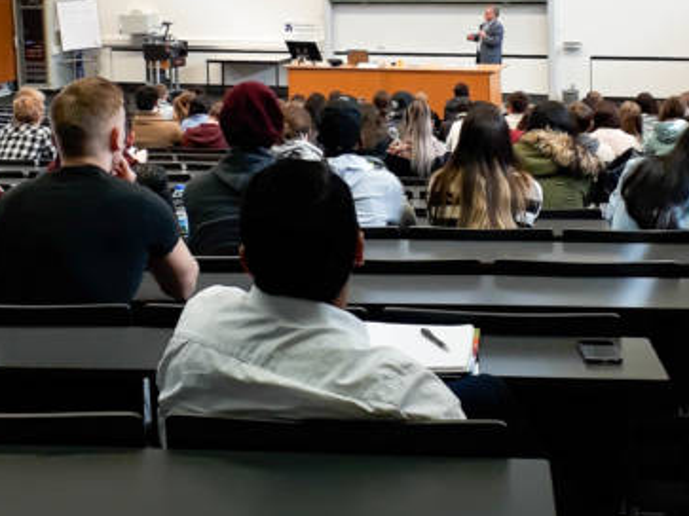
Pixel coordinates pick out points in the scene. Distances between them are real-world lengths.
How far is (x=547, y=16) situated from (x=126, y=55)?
6088 mm

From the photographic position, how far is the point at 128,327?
294 centimetres

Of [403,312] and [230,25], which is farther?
[230,25]

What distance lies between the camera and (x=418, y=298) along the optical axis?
10.9 ft

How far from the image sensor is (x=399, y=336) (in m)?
2.58

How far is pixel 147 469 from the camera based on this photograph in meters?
2.01

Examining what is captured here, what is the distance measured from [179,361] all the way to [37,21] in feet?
53.0

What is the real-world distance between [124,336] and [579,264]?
56.0 inches

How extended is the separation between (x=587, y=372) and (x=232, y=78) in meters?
15.3

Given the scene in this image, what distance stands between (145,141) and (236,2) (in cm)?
868

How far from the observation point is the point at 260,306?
215cm

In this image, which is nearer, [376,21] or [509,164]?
[509,164]

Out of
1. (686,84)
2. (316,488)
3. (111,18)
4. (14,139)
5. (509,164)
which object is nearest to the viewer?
(316,488)

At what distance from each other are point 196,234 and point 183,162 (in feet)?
10.4

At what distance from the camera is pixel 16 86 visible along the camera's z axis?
17905 millimetres

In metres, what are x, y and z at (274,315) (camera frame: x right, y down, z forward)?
(-0.12, 0.10, 2.13)

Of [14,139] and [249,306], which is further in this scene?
[14,139]

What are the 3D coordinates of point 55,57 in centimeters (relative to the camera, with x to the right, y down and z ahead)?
(-407, -282, 1748)

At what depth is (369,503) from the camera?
6.17ft

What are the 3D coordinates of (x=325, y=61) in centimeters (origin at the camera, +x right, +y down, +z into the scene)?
(-23, -240, 1531)

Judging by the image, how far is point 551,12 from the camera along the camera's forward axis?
15605 millimetres

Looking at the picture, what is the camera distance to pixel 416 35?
1635 centimetres

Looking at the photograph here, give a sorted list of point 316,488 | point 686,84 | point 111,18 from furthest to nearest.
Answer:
point 111,18
point 686,84
point 316,488
